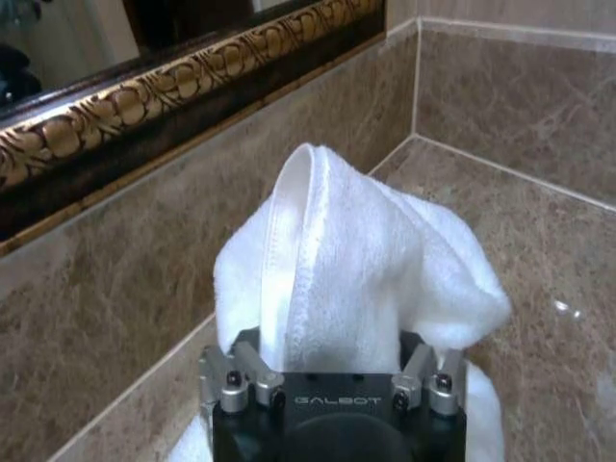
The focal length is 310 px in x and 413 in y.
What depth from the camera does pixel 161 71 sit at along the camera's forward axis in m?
0.20

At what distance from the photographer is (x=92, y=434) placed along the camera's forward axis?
23.3 centimetres

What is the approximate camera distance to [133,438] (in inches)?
9.00

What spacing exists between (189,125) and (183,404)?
0.16 m

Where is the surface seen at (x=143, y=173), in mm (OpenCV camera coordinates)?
(-114, -31, 214)

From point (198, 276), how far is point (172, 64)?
127 millimetres

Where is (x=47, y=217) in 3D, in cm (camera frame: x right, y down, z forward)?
(-15.4, -0.7, 18.4)

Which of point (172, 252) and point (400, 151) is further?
point (400, 151)

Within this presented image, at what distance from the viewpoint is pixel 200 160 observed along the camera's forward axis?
0.24 metres

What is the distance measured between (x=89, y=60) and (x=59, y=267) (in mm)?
1746

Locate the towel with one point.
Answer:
(338, 279)

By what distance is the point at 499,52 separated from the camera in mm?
348

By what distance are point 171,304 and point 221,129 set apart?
11.4 cm

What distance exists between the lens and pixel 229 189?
0.27 m

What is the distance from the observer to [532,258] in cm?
29.7

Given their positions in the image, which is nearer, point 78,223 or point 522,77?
point 78,223

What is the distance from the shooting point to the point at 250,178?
278 millimetres

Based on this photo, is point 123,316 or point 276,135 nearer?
point 123,316
